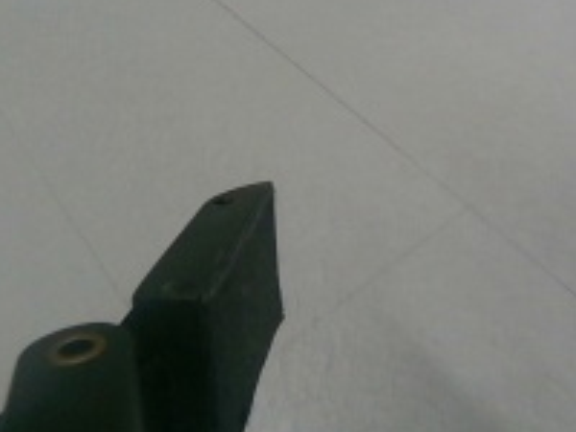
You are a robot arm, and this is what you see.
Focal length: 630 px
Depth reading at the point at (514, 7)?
approx. 235 millimeters
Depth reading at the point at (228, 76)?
approx. 232 millimeters
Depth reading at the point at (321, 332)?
approx. 164 millimeters
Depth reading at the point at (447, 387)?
approx. 150 millimeters
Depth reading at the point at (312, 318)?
approx. 167 millimeters
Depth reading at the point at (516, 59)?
approx. 216 millimeters
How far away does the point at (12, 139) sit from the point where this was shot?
approx. 226 millimeters
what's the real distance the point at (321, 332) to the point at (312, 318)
approx. 5 millimeters
